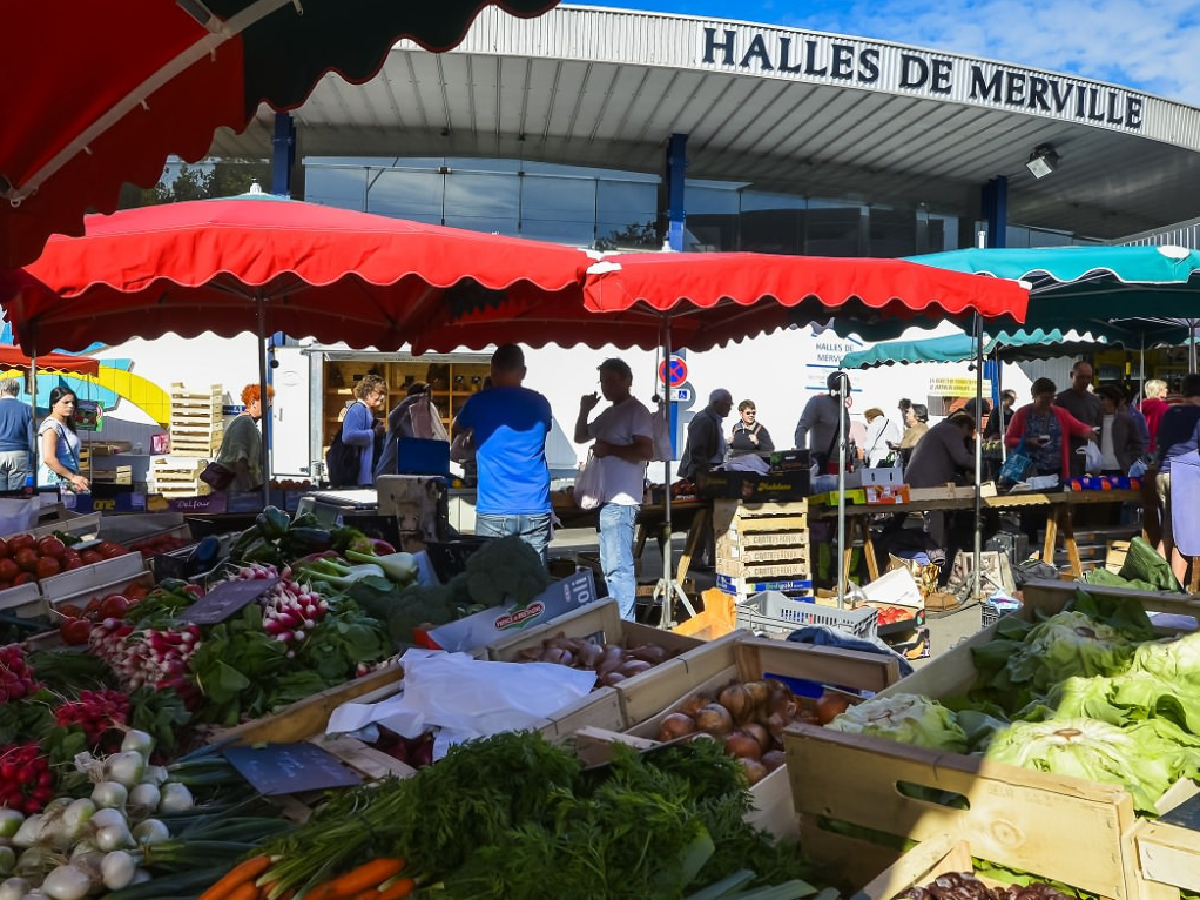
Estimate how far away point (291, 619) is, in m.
3.73
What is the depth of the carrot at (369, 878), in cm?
210.5
